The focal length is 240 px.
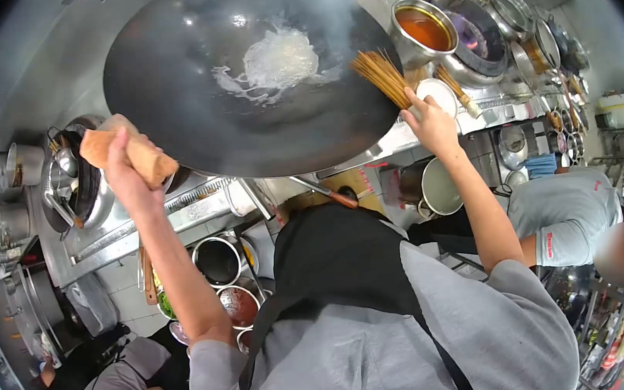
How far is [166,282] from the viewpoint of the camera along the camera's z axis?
0.28 metres

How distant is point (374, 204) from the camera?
1.52 metres

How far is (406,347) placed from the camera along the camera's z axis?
0.16 meters

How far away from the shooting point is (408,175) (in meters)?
1.06

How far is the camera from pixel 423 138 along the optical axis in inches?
16.18

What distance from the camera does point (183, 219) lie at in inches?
29.35

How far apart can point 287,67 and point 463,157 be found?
54.6cm

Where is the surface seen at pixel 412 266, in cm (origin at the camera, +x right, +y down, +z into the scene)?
(12.6, 8.8, 27.1)

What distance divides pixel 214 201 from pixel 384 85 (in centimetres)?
62.7

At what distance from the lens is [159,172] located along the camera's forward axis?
0.834 ft

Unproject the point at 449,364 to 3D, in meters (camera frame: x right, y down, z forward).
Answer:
(0.105, 0.126, 0.123)

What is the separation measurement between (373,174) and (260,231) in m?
0.82

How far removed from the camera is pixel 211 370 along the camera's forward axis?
0.761ft

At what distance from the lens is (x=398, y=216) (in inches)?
60.76

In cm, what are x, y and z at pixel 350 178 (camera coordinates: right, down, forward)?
(24.9, -10.6, 153.2)
